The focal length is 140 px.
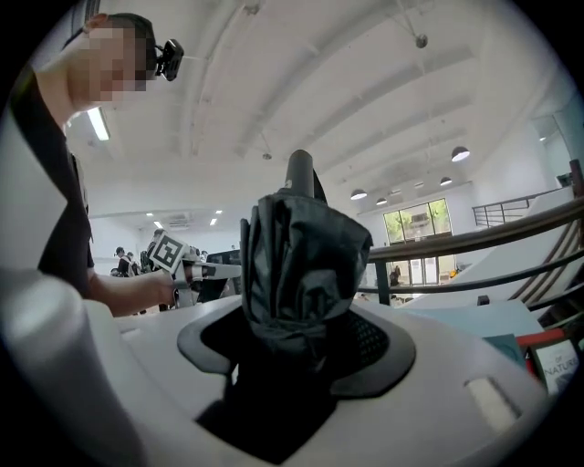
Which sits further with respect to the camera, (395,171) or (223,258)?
(395,171)

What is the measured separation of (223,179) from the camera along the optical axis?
2.908 m

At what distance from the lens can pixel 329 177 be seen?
16.738 feet

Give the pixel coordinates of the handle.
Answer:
(300, 172)

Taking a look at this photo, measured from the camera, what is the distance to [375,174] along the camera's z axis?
4866 millimetres

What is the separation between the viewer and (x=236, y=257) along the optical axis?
3.278ft

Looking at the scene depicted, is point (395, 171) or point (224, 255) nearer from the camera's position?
point (224, 255)

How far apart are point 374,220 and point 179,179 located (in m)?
7.779

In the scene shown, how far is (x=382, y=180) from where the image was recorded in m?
5.000

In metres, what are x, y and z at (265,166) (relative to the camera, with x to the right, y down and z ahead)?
(-0.889, -1.833, 3.803)

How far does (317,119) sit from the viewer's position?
268.4 centimetres

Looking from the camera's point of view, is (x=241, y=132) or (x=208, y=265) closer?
(x=208, y=265)

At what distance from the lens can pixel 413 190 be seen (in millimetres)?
4489

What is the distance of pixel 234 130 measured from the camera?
93.38 inches

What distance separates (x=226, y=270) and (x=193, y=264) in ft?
0.229

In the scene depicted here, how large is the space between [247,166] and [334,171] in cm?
303.1

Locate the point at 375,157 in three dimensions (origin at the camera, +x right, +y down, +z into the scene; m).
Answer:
(2.707, -2.431, 4.002)

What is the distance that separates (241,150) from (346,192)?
4.780 m
